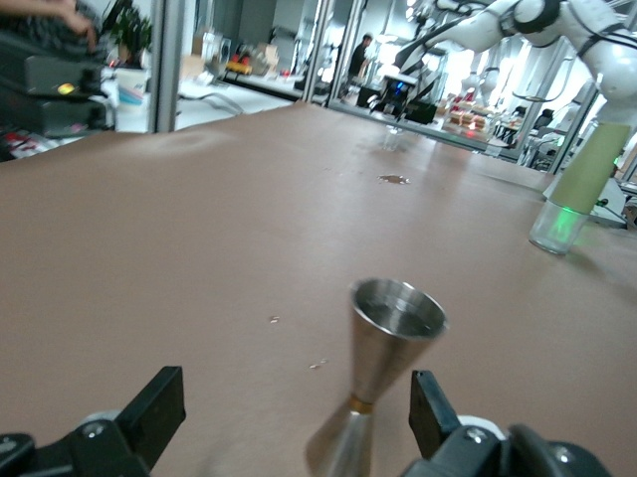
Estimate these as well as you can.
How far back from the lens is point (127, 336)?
28.0cm
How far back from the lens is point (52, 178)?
47.9cm
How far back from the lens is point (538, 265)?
62.2cm
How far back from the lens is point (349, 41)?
223.2cm
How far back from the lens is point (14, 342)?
25.2cm
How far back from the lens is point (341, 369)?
30.5cm
